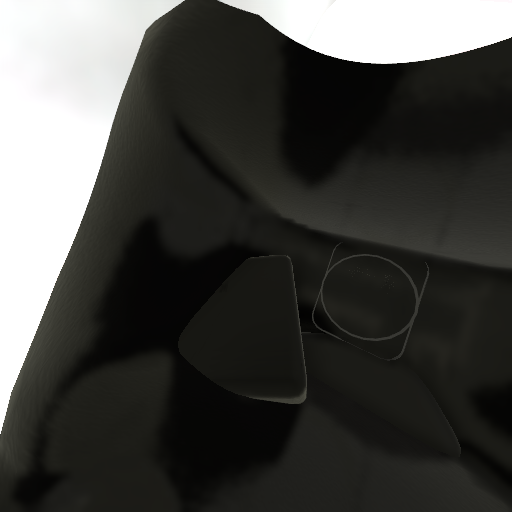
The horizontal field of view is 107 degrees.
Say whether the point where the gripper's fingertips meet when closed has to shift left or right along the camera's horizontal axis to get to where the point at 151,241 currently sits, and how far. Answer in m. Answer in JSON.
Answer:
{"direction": "left", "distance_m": 0.024}

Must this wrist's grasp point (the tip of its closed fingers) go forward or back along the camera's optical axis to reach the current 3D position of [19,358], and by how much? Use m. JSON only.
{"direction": "forward", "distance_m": 0.109}

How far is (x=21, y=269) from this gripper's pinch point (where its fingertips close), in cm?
24.5

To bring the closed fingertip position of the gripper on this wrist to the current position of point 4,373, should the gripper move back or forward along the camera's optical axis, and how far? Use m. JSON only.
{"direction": "forward", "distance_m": 0.113}

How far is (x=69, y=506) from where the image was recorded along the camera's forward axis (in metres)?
0.013

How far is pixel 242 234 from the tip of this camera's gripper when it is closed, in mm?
105

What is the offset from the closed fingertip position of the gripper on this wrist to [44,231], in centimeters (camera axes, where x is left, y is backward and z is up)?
(20.4, -2.1, -0.8)

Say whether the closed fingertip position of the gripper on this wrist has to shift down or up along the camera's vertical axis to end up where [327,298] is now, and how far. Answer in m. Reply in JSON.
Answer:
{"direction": "down", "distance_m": 0.044}

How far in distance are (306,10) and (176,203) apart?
260 mm

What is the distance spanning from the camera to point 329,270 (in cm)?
6.0

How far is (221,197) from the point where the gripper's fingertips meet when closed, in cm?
11.5

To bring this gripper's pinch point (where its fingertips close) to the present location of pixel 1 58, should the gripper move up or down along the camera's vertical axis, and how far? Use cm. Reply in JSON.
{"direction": "up", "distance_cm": 8.0}

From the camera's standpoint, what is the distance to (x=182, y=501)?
0.016m

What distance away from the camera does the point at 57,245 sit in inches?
7.50

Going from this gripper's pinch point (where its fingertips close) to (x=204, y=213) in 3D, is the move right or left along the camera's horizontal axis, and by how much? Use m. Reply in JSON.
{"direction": "left", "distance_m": 0.018}

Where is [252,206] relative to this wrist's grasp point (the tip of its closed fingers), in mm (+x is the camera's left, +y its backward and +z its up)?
(8, 103, -17)

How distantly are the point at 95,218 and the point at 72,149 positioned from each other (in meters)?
0.200

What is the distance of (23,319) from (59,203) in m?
0.171

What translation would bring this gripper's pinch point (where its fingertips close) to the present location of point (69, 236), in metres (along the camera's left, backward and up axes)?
(0.195, -0.036, -0.011)

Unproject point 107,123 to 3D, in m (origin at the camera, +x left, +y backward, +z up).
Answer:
(0.117, -0.149, 0.105)
